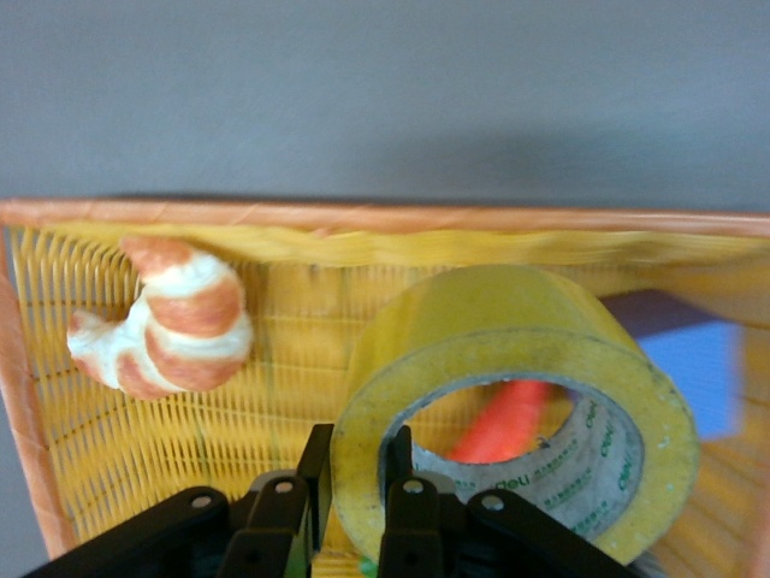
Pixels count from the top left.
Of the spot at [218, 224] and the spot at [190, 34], the spot at [190, 34] is lower.
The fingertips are 13.2 centimeters off the table.
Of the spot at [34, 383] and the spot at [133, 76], the spot at [133, 76] is lower.
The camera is 27.3 centimeters above the table.
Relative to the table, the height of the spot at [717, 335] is 6.9 centimeters.
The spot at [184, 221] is 6.0 centimeters above the table.
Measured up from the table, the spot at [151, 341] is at 5.2 centimeters.
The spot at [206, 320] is 5.4 centimeters above the table.
